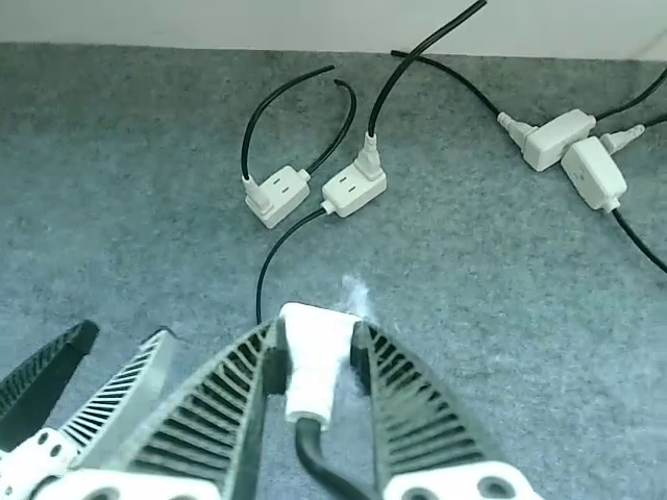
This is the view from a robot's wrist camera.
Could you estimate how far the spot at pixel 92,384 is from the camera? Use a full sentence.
The depth of the spot at pixel 92,384 is 38.3 cm.
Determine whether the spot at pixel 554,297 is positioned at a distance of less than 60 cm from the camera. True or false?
True.
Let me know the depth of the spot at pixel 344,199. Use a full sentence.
In camera coordinates, the spot at pixel 344,199 has a depth of 37.5 cm.
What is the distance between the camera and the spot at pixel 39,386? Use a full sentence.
In this image, the depth of the spot at pixel 39,386 is roughly 22.5 cm.
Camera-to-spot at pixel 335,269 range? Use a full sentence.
Along the camera's viewing axis, the spot at pixel 335,269 is 37.9 cm out.
